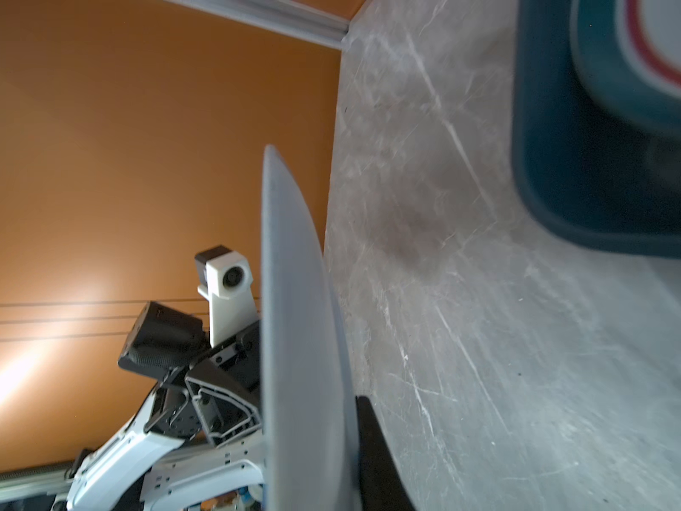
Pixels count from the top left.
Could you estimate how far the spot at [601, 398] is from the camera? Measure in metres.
I'd estimate 0.183 metres.
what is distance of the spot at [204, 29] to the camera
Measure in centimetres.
59.1 centimetres.
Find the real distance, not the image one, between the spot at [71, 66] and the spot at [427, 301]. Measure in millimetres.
Roughly 763 millimetres.
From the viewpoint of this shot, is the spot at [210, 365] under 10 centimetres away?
no
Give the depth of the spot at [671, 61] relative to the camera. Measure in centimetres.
The spot at [671, 61] sits about 13.1 centimetres away.
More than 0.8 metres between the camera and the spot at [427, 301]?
no
